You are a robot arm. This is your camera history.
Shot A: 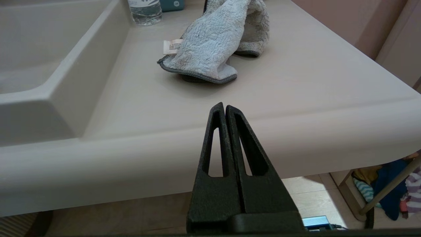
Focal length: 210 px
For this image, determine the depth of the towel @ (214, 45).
The camera is 9.8 inches from the towel @ (214, 45).
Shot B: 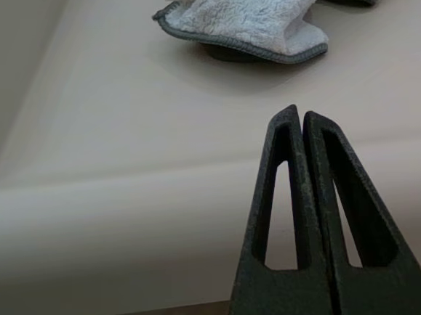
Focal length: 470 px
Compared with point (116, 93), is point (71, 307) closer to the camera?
yes
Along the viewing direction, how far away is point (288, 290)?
Close to 3.0 inches.
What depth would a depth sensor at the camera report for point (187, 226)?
8.5 inches, roughly.
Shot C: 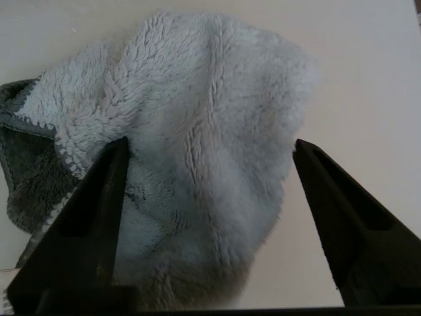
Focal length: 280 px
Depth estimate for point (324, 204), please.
It's roughly 3.7 inches from the lens.
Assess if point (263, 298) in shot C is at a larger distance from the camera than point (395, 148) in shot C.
no
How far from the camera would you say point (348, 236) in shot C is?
It's roughly 3.2 inches from the lens.
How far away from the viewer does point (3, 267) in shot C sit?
Roughly 4.9 inches.
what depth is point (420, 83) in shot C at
Looks like 7.9 inches.
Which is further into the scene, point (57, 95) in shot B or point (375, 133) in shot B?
The farther one is point (57, 95) in shot B.
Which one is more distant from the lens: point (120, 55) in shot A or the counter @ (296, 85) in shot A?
That would be point (120, 55) in shot A.
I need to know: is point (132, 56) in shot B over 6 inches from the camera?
yes
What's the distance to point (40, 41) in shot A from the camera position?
The camera is 17.7 inches from point (40, 41) in shot A.
